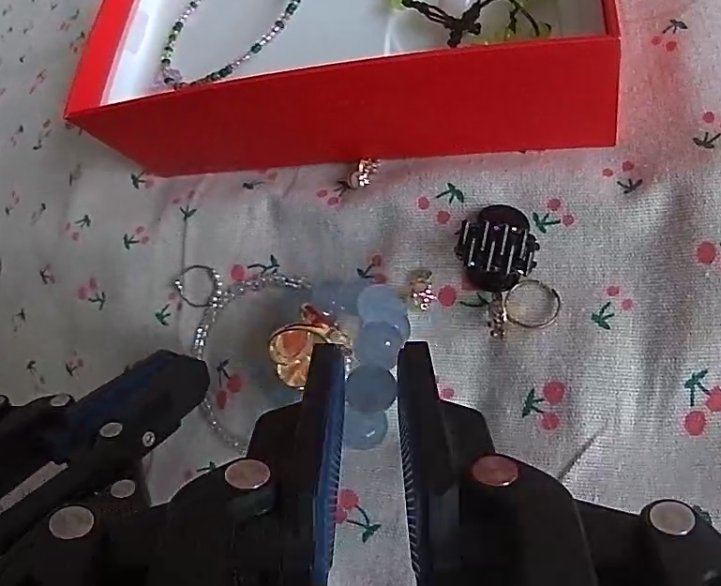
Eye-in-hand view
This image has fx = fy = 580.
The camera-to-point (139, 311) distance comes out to 21.6 centimeters.
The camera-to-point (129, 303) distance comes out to 21.8 centimeters.
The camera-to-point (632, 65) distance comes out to 16.1 centimeters.
